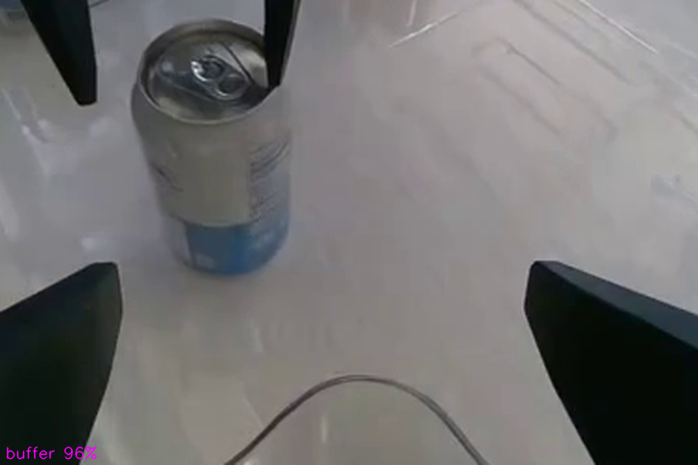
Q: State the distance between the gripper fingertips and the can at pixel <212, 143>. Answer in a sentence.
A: The straight-line distance between the gripper tips and the can at pixel <212, 143> is 5.1 inches.
